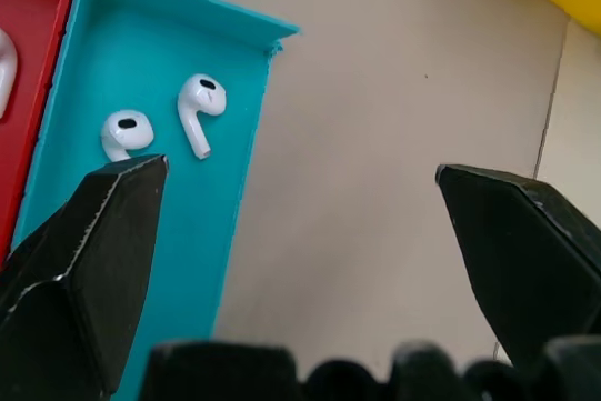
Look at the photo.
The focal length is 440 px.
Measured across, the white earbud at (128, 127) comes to 0.019 meters.
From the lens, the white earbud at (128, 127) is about 0.162 meters away.
